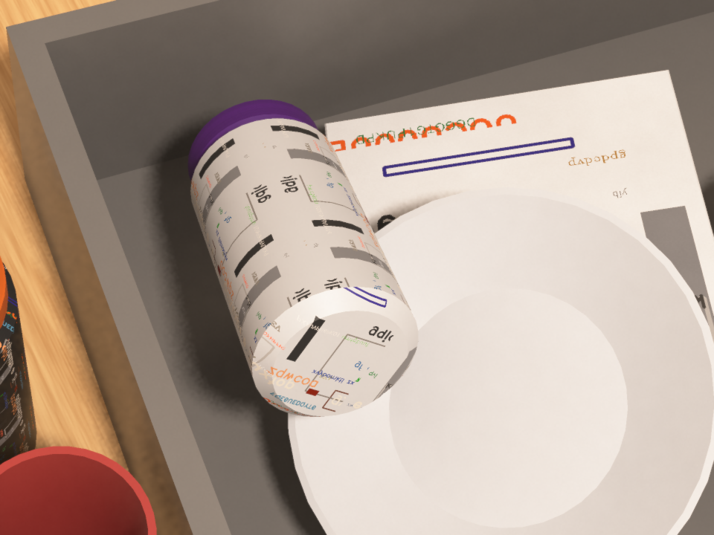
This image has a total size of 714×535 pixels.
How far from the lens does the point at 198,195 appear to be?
64.2 cm

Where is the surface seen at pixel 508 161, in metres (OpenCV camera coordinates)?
(0.069, -0.048, 0.728)

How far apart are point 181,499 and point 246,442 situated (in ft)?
0.458

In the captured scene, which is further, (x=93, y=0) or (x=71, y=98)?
(x=93, y=0)

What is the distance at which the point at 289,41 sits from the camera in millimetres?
727

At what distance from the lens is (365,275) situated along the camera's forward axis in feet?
1.885

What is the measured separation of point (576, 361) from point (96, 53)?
23.9 cm

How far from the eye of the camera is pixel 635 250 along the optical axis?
24.74 inches

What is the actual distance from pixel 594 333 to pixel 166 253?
0.216 m

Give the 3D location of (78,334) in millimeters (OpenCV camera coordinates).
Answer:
(-127, 30, 729)

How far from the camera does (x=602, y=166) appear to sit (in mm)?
719

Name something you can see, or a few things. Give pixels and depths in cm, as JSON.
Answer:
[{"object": "jar", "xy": [298, 261], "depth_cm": 57.8}]

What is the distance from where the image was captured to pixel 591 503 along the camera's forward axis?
0.627 meters

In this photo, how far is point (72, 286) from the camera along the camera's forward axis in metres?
0.703

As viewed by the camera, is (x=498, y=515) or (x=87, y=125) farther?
(x=87, y=125)

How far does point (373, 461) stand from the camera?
651 mm

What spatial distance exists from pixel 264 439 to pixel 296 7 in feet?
0.629

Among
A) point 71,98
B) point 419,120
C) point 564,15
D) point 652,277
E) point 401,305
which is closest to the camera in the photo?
point 401,305
